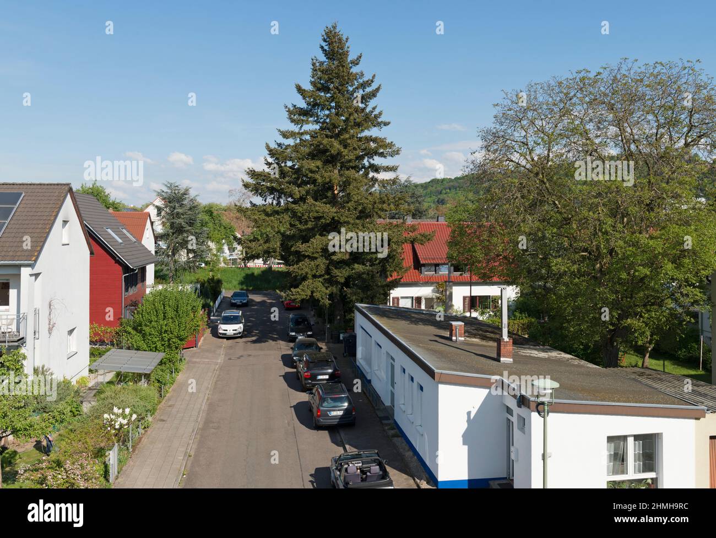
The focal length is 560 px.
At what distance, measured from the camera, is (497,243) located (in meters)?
24.1

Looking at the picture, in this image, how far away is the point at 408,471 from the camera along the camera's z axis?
15.7m

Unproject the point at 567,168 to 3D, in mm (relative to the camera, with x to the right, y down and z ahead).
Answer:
(8096, -3872, 21516)

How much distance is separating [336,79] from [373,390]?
19.6m

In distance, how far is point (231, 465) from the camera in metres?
16.2

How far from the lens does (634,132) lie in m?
21.8

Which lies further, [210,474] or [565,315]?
[565,315]

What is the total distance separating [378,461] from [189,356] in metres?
20.0

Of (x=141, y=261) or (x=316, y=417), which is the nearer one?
(x=316, y=417)

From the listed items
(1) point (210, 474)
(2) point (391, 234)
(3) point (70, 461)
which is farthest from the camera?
(2) point (391, 234)

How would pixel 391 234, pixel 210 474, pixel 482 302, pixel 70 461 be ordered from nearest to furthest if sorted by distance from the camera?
pixel 70 461, pixel 210 474, pixel 391 234, pixel 482 302

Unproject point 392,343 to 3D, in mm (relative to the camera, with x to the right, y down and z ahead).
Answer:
(1241, 2700, 20078)

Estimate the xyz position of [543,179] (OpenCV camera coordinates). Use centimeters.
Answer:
(741, -357, 2228)

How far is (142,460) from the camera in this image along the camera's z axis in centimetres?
1638

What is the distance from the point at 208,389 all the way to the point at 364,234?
12546 mm

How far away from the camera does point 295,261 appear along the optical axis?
3306cm

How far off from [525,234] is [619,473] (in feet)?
36.8

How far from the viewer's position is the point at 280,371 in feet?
92.4

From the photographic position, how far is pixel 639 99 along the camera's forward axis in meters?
21.3

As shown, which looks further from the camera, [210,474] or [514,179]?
[514,179]

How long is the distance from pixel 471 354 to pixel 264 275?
52.6m

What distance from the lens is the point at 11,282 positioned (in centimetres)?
1812

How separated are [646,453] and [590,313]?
25.9ft
